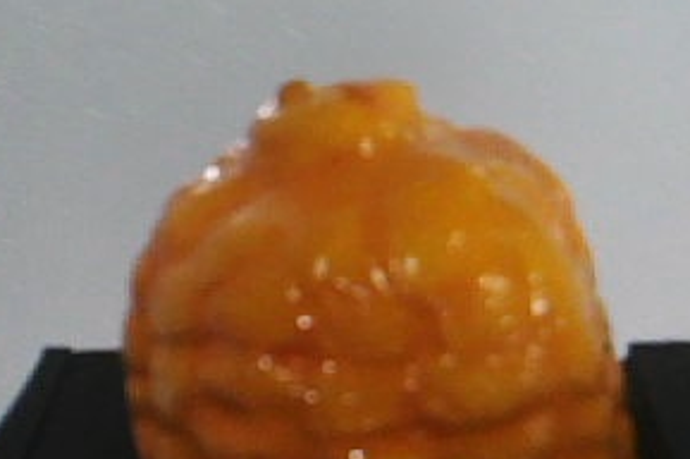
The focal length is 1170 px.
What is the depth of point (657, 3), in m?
0.253
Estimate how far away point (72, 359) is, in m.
0.107
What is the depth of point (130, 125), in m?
0.235
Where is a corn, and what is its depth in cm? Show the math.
Pixel: (376, 388)
Endpoints: (134, 426), (620, 386)
Size in the image = √((620 - 134)² + (426 - 386)²) = 488 px
True size ≈ 3.9 cm
Distance = focal length · true size / size in the image = 1170 · 3.9 / 488 = 9.4 cm
